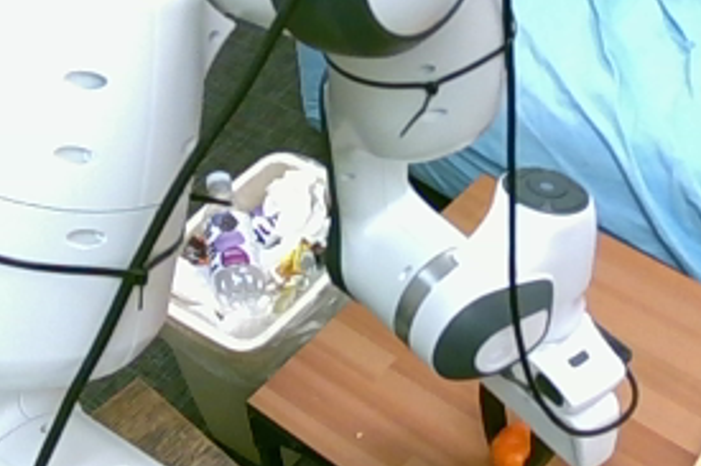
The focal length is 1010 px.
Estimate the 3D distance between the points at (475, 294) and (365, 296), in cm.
9.8
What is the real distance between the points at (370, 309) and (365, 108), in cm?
23.1
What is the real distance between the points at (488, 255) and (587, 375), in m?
0.155
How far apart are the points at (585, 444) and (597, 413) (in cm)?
2.9
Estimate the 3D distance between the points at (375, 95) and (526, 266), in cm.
22.5
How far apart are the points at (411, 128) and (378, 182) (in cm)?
15.5
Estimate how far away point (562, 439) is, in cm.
87.4
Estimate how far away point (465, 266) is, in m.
0.742
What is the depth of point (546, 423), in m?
0.886
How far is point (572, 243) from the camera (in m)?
0.768
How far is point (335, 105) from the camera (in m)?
0.664
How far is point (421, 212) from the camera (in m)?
0.797
